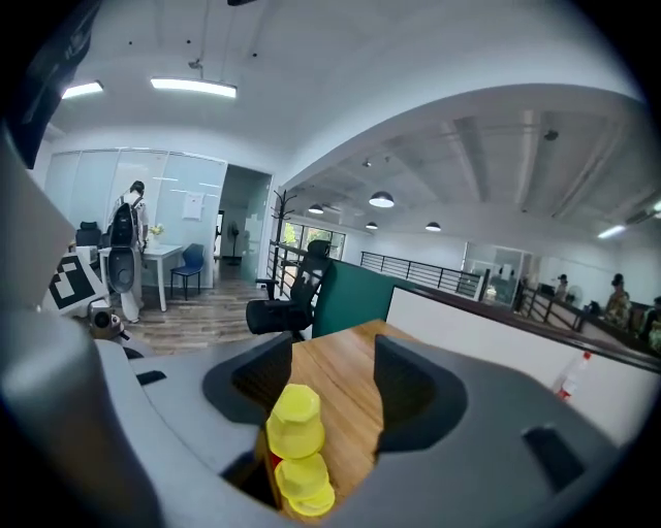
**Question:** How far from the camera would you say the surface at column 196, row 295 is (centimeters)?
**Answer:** 202.0 cm from the camera.

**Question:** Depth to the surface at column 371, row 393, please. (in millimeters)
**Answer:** It's about 346 mm away.

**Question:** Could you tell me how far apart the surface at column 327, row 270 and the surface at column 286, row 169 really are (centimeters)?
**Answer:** Around 246.4 cm, point to point.

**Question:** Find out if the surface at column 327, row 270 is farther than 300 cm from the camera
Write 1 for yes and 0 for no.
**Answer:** 0

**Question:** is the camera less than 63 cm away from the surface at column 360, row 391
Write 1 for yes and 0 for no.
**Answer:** 1

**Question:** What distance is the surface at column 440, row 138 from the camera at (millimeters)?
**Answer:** Maybe 2124 mm.

